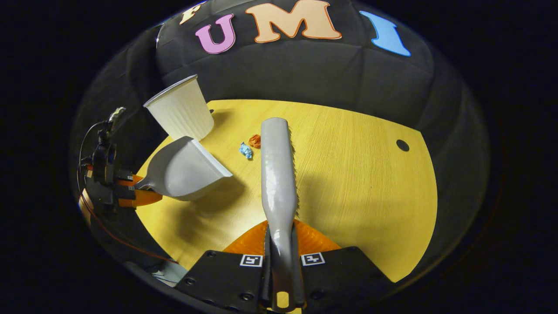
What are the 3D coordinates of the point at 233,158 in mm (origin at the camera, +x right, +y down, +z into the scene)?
(-136, -6, 394)

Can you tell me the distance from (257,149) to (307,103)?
0.360 meters

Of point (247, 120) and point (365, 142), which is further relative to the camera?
point (247, 120)

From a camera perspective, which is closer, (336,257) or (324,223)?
(336,257)

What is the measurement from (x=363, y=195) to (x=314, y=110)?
15.61 inches

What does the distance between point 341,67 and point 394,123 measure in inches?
12.85

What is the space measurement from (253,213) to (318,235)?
8.36 inches

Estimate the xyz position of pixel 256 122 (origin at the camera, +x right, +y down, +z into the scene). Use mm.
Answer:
(-89, -161, 496)

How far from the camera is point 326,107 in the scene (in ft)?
1.664

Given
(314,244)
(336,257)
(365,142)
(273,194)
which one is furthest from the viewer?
(365,142)

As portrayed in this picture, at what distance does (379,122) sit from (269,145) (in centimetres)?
50.2

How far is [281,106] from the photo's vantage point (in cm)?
54.9

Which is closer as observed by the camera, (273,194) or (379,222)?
(273,194)

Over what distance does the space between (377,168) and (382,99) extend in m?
0.356

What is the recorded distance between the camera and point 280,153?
0.138 metres

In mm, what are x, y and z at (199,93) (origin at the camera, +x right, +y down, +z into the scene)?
(-304, -286, 405)

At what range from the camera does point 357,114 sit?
45.9 cm

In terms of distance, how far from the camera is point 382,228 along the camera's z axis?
0.206 m

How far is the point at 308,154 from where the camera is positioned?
367mm

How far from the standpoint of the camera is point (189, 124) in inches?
16.03

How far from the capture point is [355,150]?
35.0 centimetres

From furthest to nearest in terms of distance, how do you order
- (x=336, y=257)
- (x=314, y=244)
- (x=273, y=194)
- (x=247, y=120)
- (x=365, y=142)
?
(x=247, y=120) > (x=365, y=142) > (x=273, y=194) > (x=314, y=244) > (x=336, y=257)

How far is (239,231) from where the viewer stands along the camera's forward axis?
257 millimetres
